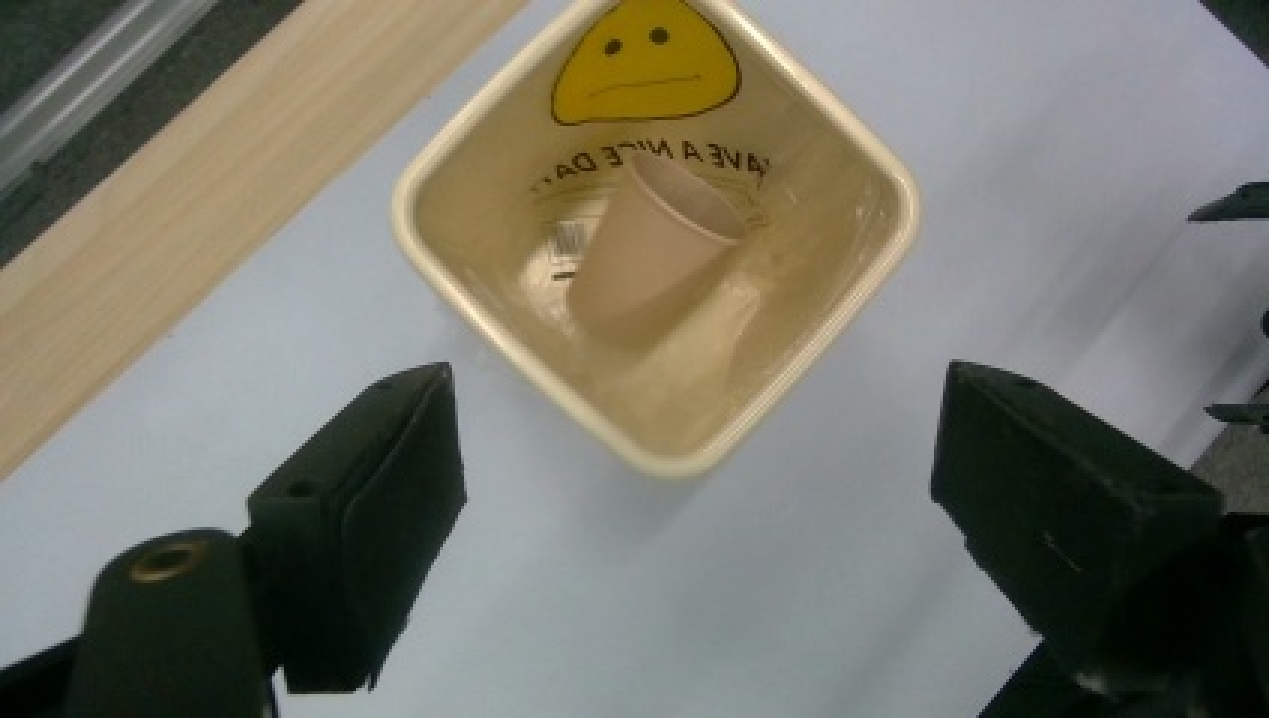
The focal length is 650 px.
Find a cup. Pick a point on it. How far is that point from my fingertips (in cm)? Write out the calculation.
Where the fingertips would meet: at (690, 402), depth ≈ 11.4 cm
Cup: at (674, 246), depth ≈ 30.9 cm
Ahead = object depth - fingertip depth = 30.9 - 11.4 = 19.5 cm
Right of the fingertips ≈ 0.9 cm
Down from the fingertips ≈ -6.1 cm
Total distance = sqrt(ahead^2 + right^2 + down^2) = sqrt(19.5^2 + 0.9^2 + (-6.1)^2) = 20.5 cm
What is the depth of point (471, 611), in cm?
37.0
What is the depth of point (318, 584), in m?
0.068
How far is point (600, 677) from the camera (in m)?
0.373
